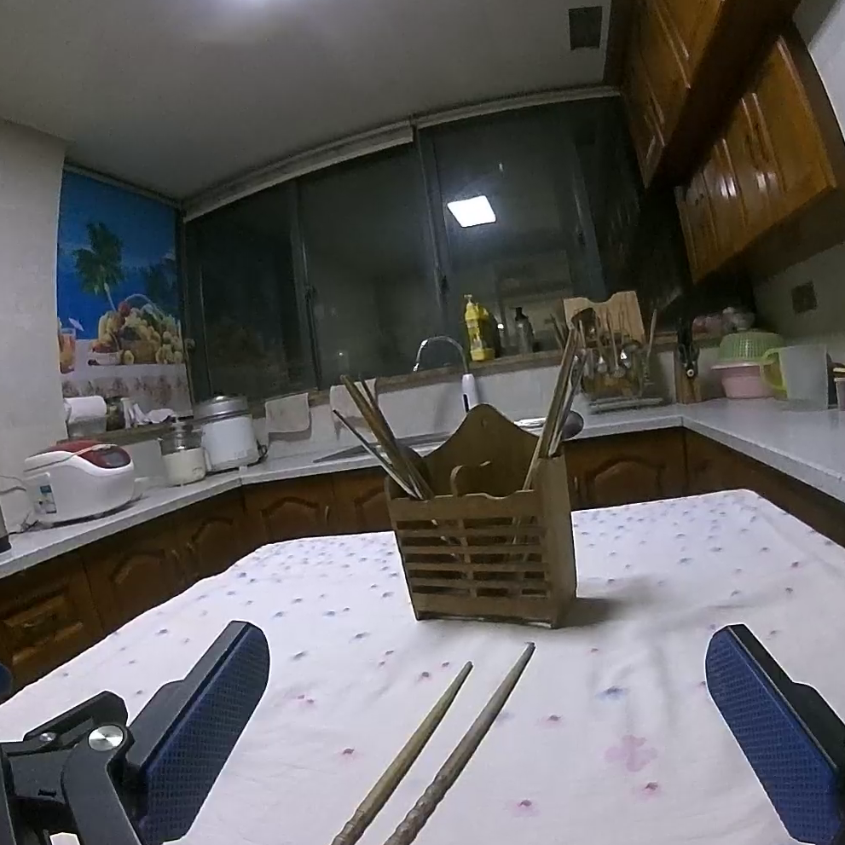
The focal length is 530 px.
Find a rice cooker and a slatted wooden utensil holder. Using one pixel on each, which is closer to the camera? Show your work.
Rice cooker: pixel (78, 478), depth ≈ 107.0 cm
Slatted wooden utensil holder: pixel (489, 548), depth ≈ 42.9 cm
Compare the depths: 42.9 < 107.0
Answer: slatted wooden utensil holder
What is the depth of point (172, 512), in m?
1.319
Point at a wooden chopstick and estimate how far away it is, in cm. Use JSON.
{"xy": [371, 806], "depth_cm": 22.9}
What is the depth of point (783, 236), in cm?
115.1
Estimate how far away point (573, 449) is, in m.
1.462
